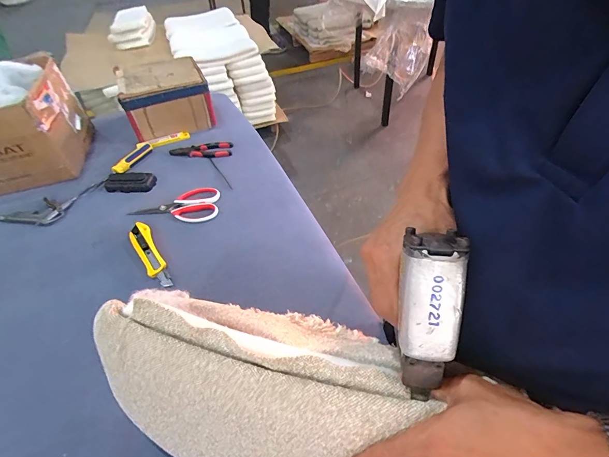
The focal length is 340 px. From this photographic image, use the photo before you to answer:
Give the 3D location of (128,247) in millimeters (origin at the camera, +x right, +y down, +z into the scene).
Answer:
(-352, 38, 681)

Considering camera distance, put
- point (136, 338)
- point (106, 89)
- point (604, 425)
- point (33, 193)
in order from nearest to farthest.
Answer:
1. point (604, 425)
2. point (136, 338)
3. point (33, 193)
4. point (106, 89)

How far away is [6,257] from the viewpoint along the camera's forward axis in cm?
65.2

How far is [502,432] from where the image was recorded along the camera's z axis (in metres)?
0.227

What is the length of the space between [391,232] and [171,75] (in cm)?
83.8

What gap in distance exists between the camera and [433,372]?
266mm

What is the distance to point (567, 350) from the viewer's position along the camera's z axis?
0.713 ft

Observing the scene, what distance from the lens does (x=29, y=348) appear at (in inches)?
21.11

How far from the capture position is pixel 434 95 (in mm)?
368

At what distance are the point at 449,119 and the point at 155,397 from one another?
36.7 cm

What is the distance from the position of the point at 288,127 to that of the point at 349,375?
2.198 m

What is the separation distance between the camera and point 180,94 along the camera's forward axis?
85.7 cm

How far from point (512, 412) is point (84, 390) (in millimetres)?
531

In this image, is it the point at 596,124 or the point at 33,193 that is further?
the point at 33,193

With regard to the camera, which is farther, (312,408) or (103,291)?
(103,291)

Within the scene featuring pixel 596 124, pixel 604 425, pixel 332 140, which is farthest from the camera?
pixel 332 140

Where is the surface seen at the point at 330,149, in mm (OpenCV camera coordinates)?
(163, -503, 2175)

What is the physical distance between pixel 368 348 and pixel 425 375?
0.246 feet

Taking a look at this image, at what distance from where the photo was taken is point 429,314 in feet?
0.793

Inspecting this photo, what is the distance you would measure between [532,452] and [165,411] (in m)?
0.315

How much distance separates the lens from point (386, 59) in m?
1.848

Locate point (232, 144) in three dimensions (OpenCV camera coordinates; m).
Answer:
(-0.185, -0.216, 0.875)

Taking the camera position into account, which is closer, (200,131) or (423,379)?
(423,379)
